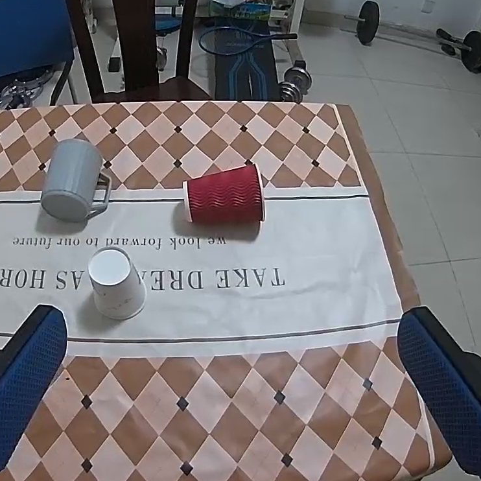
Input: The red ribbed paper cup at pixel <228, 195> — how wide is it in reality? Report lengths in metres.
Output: That'd be about 0.076 metres.
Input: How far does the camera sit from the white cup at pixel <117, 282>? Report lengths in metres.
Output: That's 0.457 metres.
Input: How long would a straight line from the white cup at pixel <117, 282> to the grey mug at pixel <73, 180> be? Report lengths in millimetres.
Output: Just about 190 millimetres.
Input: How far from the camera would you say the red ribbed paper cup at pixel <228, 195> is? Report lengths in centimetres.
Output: The depth is 57.4 centimetres.
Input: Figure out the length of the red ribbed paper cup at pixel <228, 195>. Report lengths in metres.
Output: It measures roughly 0.111 metres.
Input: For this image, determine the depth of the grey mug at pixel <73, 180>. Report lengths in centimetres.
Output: Estimated at 56.0 centimetres.
